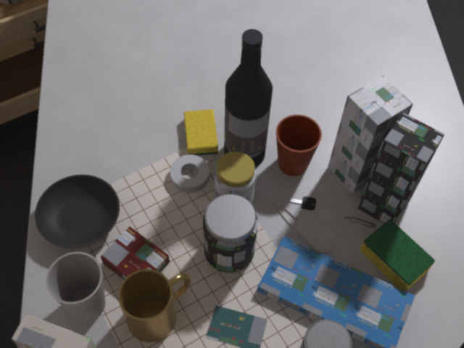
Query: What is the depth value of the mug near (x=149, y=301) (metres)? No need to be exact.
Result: 1.01
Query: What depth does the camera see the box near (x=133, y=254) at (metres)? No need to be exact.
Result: 1.03
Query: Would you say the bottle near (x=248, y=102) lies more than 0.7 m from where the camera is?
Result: Yes.
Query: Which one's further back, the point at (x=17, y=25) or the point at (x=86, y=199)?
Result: point at (x=17, y=25)
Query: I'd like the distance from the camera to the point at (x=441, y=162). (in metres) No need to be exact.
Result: 1.17
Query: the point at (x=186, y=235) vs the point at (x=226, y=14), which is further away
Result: point at (x=226, y=14)
